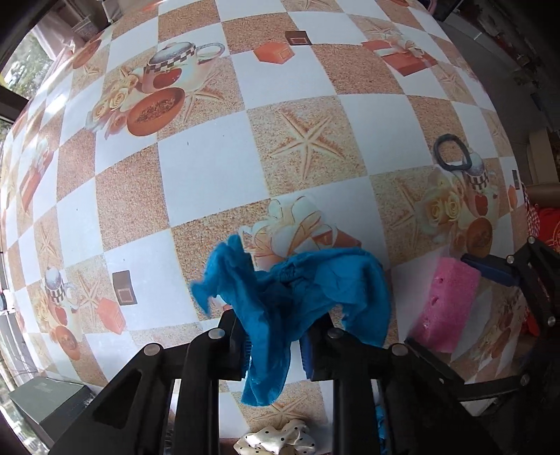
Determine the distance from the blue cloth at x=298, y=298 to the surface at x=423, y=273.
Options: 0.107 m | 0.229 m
0.107 m

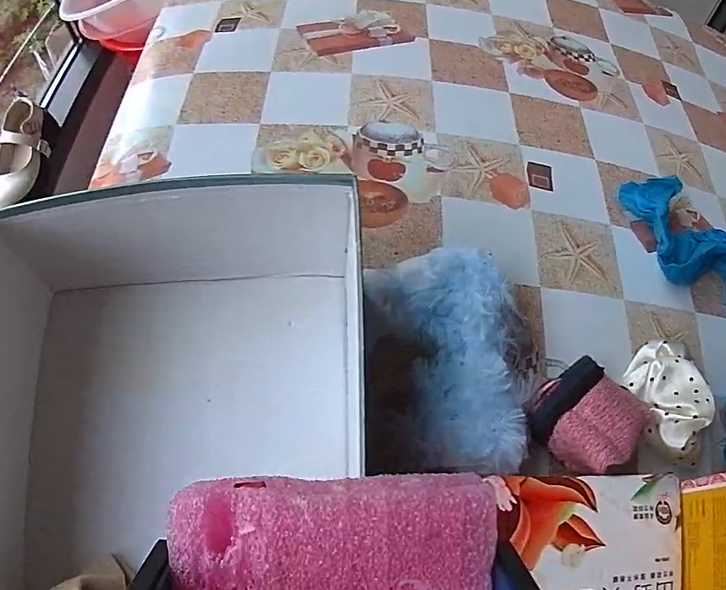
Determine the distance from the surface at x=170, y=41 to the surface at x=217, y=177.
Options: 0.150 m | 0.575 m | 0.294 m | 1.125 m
0.294 m

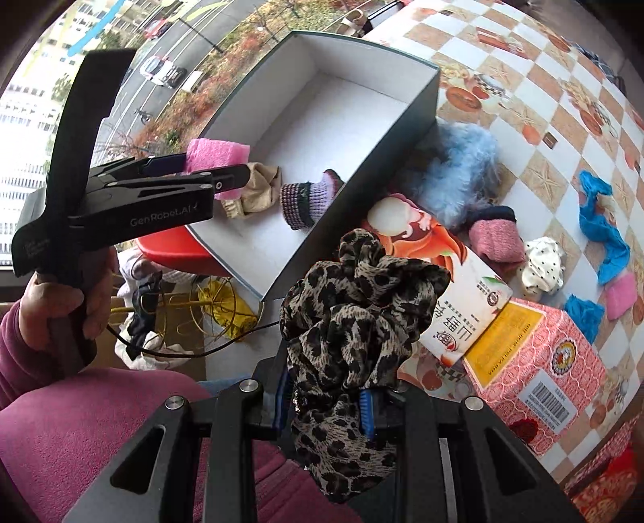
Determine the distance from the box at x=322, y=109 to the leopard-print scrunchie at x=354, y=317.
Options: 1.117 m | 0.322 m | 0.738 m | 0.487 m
0.322 m

